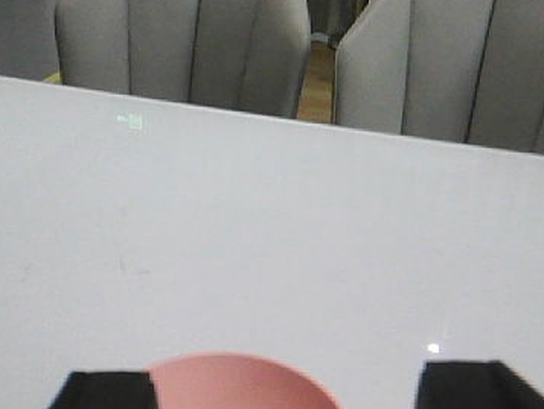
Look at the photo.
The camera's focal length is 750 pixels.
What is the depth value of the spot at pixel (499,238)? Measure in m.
0.696
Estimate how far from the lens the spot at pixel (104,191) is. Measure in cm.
73.2
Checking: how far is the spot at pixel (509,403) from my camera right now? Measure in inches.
3.8
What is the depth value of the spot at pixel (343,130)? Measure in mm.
916
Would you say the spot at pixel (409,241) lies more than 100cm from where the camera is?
no
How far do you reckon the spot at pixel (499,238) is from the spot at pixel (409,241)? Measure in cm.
8.6
